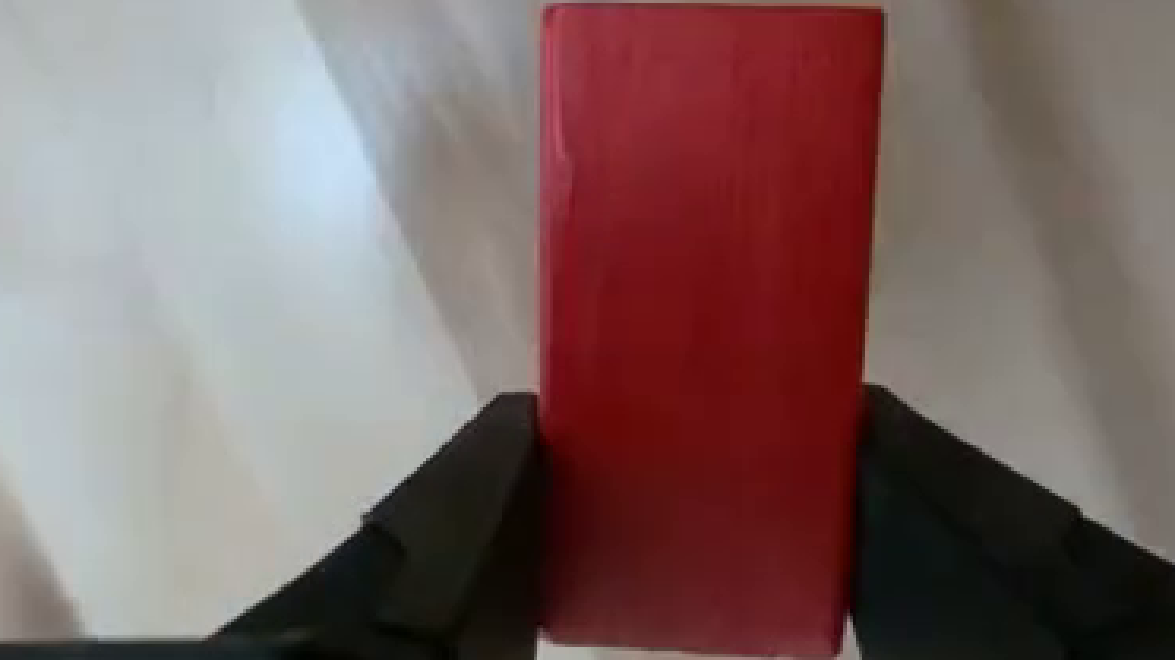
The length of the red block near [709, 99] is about 6.0 cm.
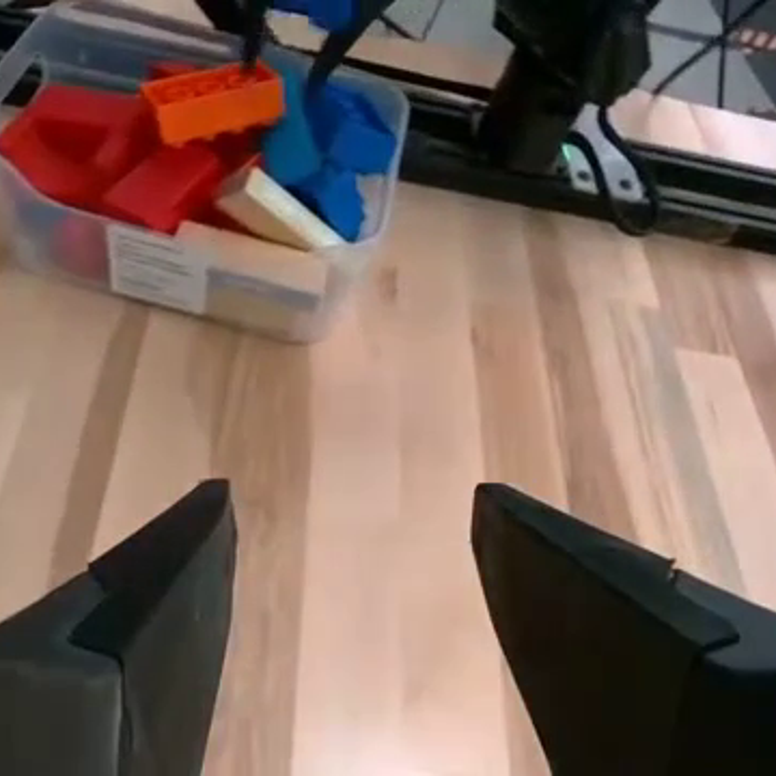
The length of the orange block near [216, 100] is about 6.2 cm.
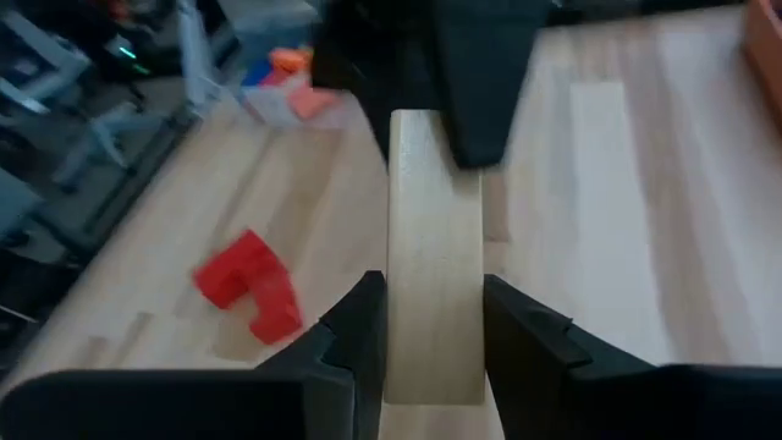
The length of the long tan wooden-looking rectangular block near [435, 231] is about 7.4 cm.
